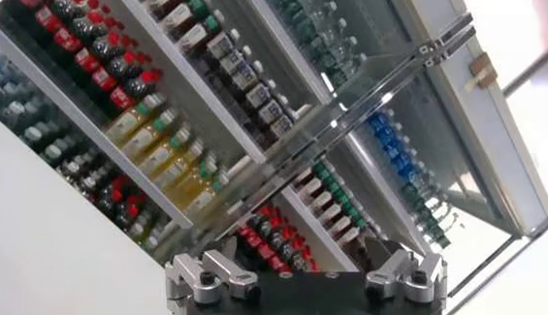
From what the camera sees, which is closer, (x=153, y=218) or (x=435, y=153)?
(x=153, y=218)

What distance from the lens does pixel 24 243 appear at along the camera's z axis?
1.311 feet

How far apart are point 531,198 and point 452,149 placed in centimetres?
37.7

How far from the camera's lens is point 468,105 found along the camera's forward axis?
1.168m

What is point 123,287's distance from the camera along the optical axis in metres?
0.494

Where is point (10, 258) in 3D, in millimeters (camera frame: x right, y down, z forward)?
(-303, 116, 371)

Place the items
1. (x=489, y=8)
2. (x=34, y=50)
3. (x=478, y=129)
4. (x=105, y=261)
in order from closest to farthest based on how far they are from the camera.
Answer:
1. (x=105, y=261)
2. (x=34, y=50)
3. (x=478, y=129)
4. (x=489, y=8)

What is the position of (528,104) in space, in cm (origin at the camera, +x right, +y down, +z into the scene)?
(146.0, -30.6, 176.5)

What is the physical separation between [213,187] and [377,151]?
71.9 centimetres

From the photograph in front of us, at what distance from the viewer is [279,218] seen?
1.423m

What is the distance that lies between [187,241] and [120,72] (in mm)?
598

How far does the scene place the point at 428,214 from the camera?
1.470 metres

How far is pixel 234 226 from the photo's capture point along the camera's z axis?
1.071m

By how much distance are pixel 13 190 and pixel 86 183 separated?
66.2cm

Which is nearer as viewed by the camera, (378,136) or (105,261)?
(105,261)

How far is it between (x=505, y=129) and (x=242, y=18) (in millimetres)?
1156

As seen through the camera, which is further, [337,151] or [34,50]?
[337,151]

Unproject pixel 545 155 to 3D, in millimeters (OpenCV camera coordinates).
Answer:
(1684, -12, 1896)

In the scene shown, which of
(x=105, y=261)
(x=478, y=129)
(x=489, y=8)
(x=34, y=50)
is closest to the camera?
(x=105, y=261)

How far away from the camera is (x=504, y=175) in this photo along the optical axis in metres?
1.275

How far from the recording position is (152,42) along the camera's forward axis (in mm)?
1283

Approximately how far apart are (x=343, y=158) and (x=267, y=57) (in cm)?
61.3

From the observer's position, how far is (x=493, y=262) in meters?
1.421
